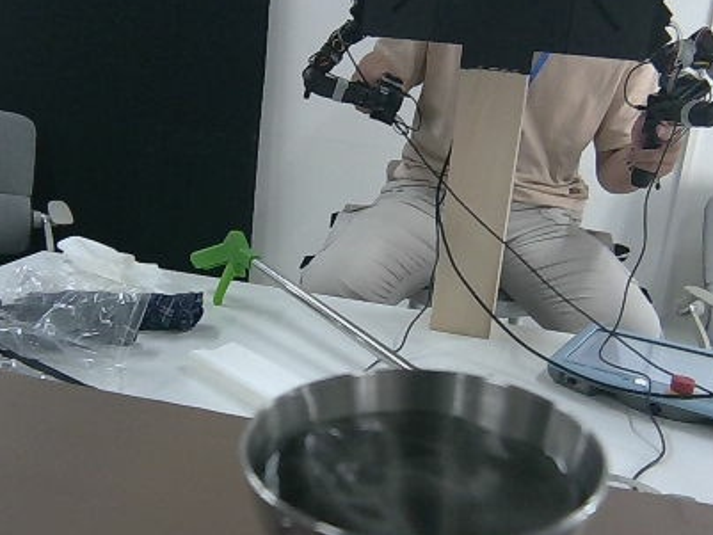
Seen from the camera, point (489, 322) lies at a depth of 1.25 metres.
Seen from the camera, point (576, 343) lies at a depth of 1.18 metres.
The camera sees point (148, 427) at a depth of 0.66 metres.
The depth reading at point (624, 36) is 1.13 metres.
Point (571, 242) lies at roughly 1.56 metres from the camera.
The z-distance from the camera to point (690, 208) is 2.43 metres.
